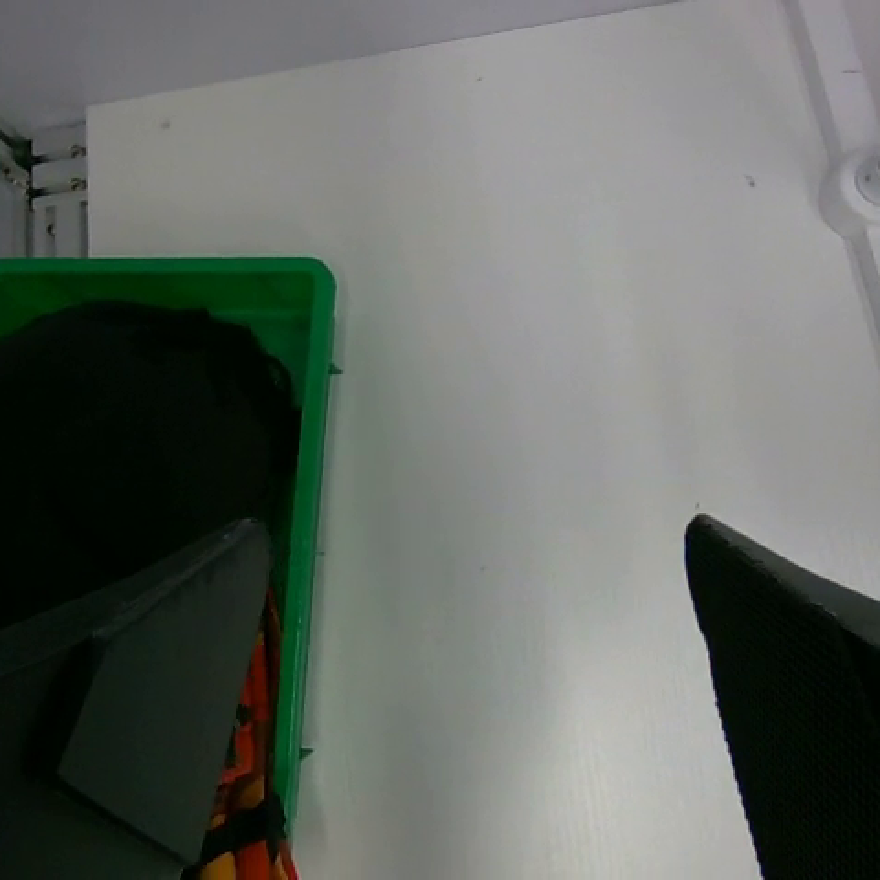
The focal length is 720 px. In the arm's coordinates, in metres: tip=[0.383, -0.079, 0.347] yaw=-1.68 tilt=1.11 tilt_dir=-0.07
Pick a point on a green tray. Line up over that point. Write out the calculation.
Green tray: pixel (275, 294)
Going straight down, the gripper lands at: (516, 589)
Error right in the image ≈ -0.157 m
Error up in the image ≈ 0.194 m
Image right, in the arm's axes = (cos(yaw), sin(yaw)) = (cos(-1.68), sin(-1.68)) = (-0.109, -0.994)
Image up, in the arm's axes = (-sin(yaw), cos(yaw)) = (0.994, -0.109)
Move = error right × image right + error up × image up = -0.157 × (-0.109, -0.994) + 0.194 × (0.994, -0.109) = (0.210, 0.135) m
Target = tip + move = (0.383, -0.079) + (0.210, 0.135) = (0.593, 0.056) m
Distance to move = √(0.210² + 0.135²) = 0.250 m
Lined up already (within 0.02 m)? 0.250 ≥ 0.02, so no
